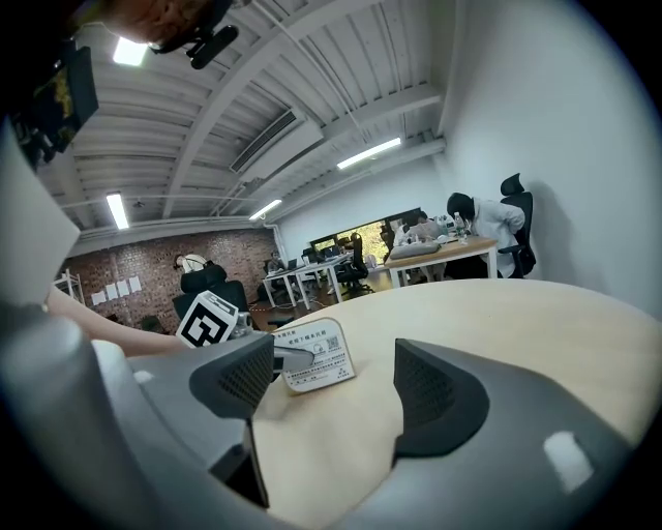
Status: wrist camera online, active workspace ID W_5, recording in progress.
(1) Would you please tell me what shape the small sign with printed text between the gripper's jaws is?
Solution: It is roughly rectangular with rounded corners.
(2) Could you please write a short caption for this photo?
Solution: A wide-angle view past a gripper's jaws shows a pale table in an office where people sit at desks.
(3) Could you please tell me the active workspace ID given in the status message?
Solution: The active workspace ID is W_5.
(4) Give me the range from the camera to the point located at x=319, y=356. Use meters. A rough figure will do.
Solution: 0.2 m
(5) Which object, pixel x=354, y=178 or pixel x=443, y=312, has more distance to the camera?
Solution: pixel x=354, y=178
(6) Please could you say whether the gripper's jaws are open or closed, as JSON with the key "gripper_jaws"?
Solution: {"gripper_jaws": "open"}
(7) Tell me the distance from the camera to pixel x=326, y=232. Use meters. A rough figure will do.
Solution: 4.5 m
